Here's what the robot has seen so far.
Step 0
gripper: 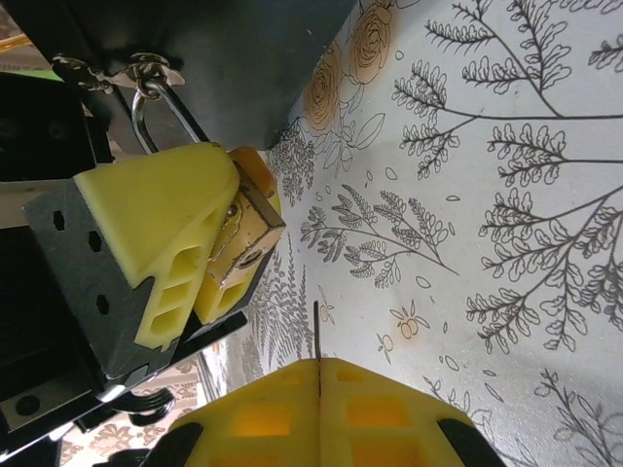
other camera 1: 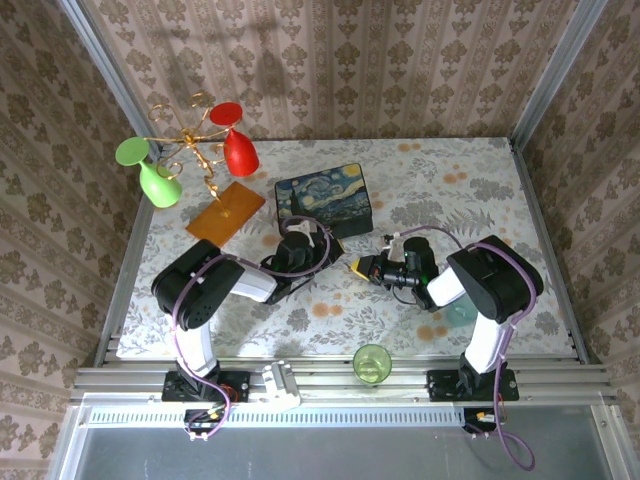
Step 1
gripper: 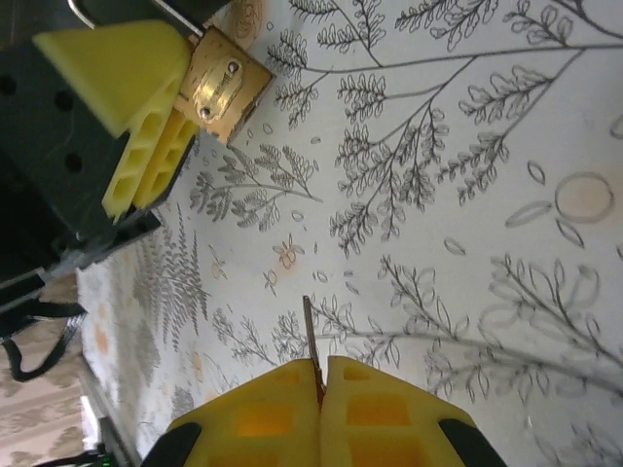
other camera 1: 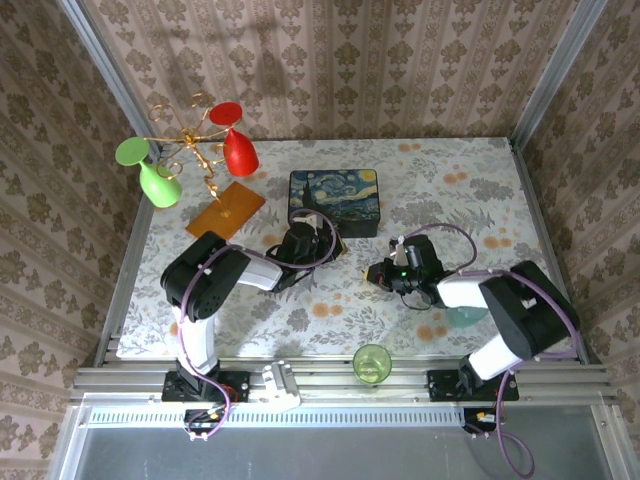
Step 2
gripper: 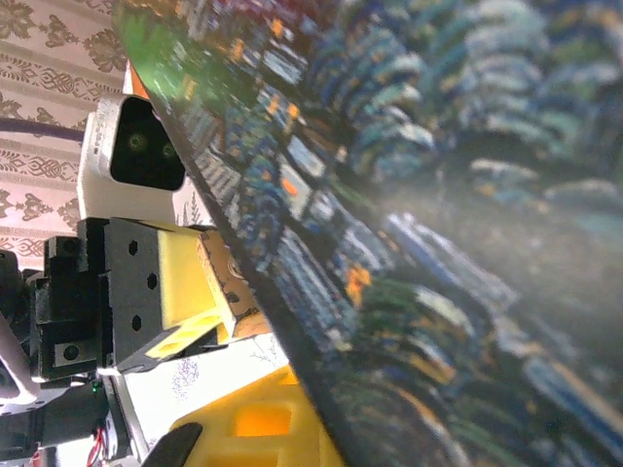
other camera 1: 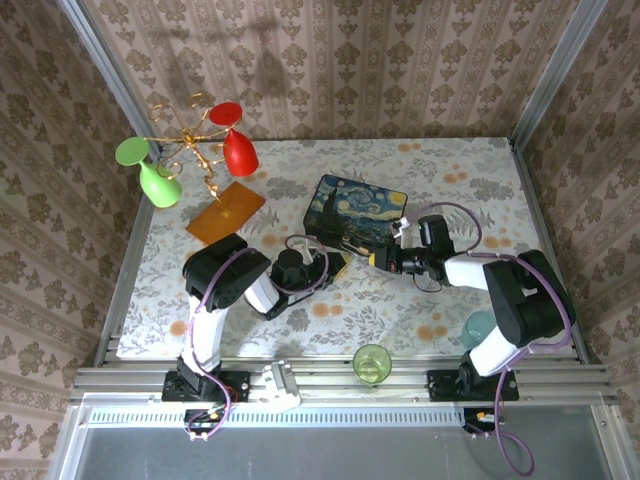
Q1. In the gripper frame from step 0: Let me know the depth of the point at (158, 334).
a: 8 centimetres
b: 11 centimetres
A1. b: 11 centimetres

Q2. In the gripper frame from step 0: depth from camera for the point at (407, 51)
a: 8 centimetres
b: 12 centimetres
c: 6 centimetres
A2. b: 12 centimetres

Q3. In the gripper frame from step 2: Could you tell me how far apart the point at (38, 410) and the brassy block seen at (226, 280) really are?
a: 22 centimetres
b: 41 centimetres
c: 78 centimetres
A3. b: 41 centimetres

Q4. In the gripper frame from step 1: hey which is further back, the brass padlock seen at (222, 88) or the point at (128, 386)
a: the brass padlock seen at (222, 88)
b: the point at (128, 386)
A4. b: the point at (128, 386)

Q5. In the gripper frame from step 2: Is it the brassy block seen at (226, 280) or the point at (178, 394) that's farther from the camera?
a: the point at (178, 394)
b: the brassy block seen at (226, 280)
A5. a: the point at (178, 394)

